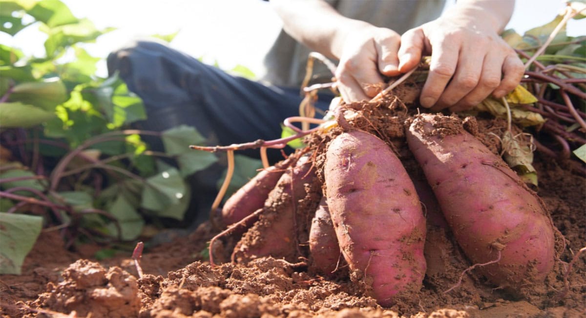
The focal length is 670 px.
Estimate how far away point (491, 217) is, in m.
0.538
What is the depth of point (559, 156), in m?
0.660
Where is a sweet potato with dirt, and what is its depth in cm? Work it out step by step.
Location: (484, 204)
Edges: (421, 116), (540, 280)
Span in pixels = √((540 − 421)² + (280 − 116)²) = 203 px
True span ≈ 16.5 cm
Distance = focal length × true span ÷ span in pixels = 670 × 16.5 ÷ 203 = 54.5 cm
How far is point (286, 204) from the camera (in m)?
0.631
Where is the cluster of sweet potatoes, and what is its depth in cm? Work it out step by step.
Location: (389, 210)
Edges: (225, 203), (549, 217)
Span in pixels = √((549 − 225)² + (217 − 203)²) = 324 px
True span ≈ 26.8 cm
Distance = focal length × true span ÷ span in pixels = 670 × 26.8 ÷ 324 = 55.4 cm
